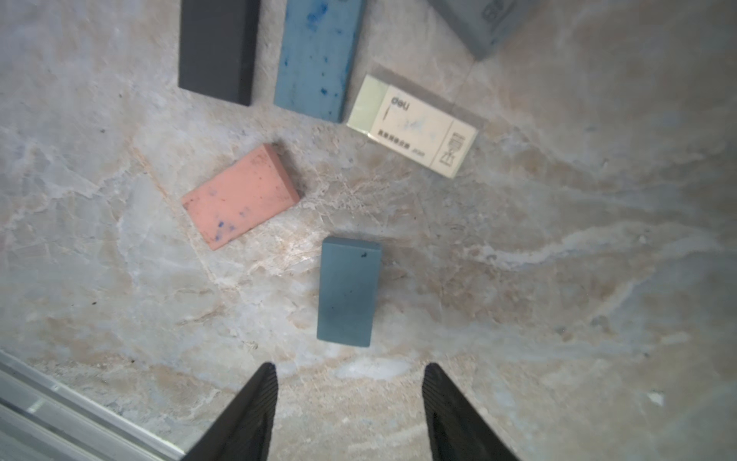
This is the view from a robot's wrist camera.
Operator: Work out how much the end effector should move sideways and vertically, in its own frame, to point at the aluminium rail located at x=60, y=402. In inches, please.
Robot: 7.4 inches left, 3.1 inches down
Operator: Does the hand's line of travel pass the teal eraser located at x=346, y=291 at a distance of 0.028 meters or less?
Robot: yes
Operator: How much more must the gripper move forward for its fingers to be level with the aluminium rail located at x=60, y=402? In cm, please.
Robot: 3.7 centimeters
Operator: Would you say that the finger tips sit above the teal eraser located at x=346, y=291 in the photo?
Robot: no
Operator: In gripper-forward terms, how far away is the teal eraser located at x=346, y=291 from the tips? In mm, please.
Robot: 26 millimeters
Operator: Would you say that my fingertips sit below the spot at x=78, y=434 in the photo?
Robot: no
